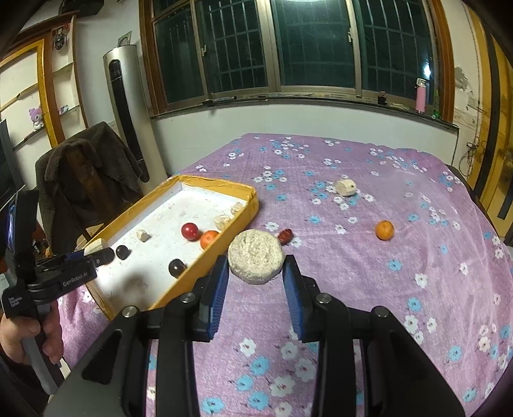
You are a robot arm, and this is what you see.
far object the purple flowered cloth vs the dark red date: the dark red date
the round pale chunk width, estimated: 35 millimeters
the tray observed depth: 322 millimeters
